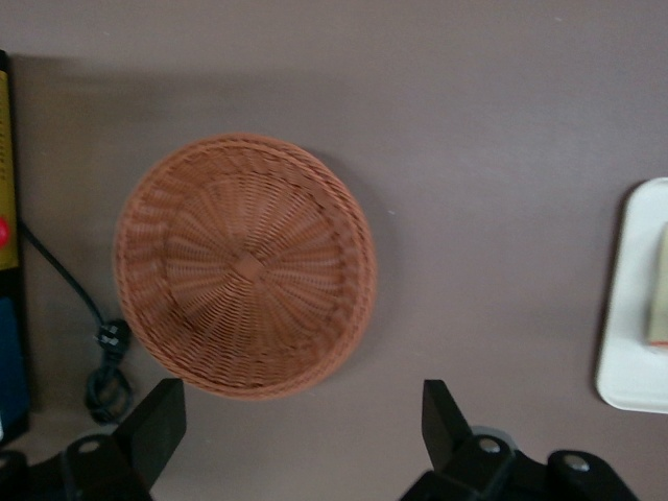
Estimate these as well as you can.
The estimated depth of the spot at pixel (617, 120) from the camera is 43.0cm.
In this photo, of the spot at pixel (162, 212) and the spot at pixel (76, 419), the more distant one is the spot at pixel (76, 419).
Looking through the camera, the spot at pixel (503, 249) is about 46.2cm away.
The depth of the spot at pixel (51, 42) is 47.4cm.
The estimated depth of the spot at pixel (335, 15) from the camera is 44.0cm.
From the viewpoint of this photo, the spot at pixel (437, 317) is 48.2cm away.
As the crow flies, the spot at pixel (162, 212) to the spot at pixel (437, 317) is 34.5cm.
